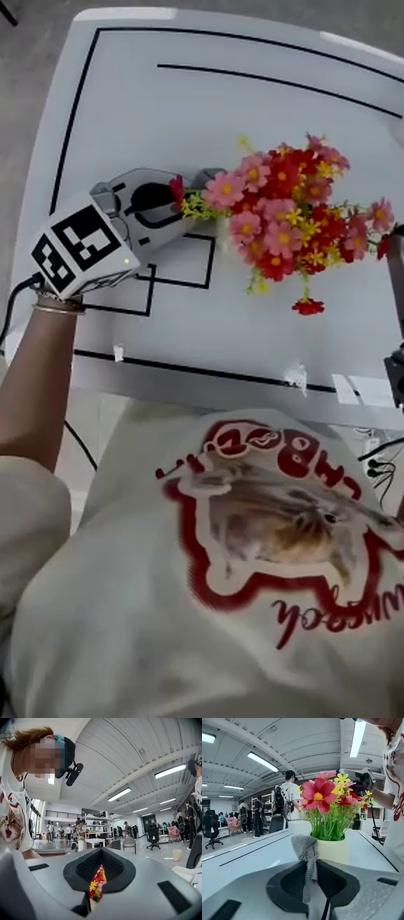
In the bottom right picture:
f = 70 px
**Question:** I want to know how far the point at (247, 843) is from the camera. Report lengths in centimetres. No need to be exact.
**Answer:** Approximately 29 cm

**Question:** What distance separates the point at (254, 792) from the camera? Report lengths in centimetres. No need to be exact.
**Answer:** Approximately 470 cm

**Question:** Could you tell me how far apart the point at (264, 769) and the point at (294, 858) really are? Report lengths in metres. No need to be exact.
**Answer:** Approximately 3.92 m

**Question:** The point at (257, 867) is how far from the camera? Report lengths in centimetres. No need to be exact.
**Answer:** Approximately 15 cm

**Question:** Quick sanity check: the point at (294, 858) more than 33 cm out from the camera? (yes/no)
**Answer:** No

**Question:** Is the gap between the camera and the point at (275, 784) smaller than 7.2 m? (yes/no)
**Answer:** Yes

